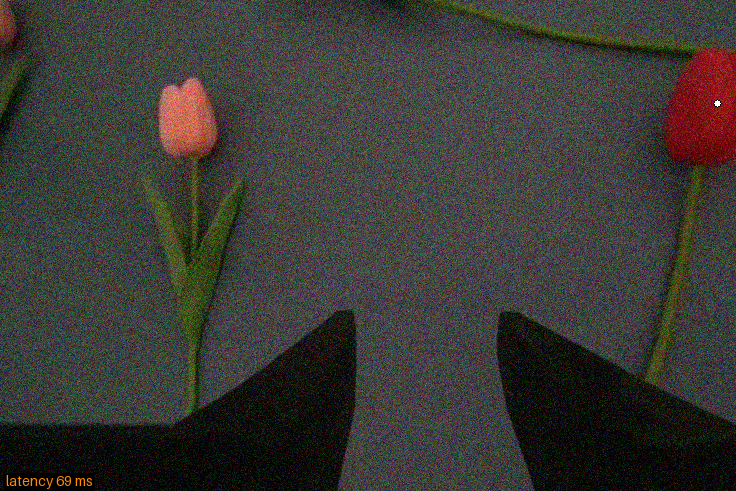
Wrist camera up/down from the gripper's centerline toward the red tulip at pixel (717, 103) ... up
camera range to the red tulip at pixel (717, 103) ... 18 cm
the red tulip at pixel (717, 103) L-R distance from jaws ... 12 cm right
